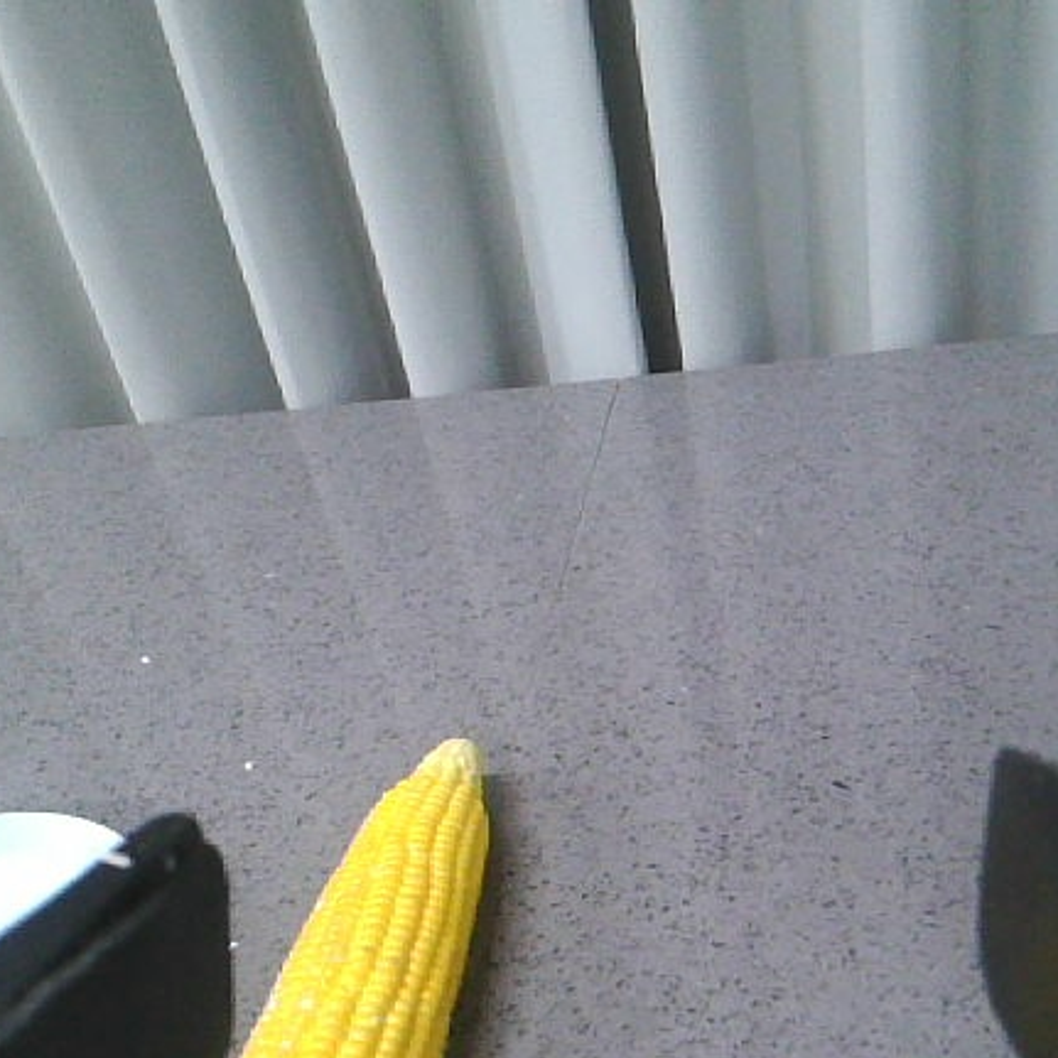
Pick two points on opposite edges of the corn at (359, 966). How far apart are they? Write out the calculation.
True span ≈ 4.9 cm
Edges: (293, 948), (459, 994)
Apparent span = √((459 - 293)² + (994 - 948)²) = 172 px
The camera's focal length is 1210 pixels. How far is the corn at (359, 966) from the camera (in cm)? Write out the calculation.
Distance from the camera = focal length × true span / apparent span = 1210 × 4.9 / 172 = 34.5 cm
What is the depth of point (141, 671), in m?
0.55
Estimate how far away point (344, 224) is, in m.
0.74
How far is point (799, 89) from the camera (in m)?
0.65
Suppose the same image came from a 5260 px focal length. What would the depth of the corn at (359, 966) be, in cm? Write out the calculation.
Distance from the camera = focal length × true span / apparent span = 5260 × 4.9 / 172 = 149.8 cm
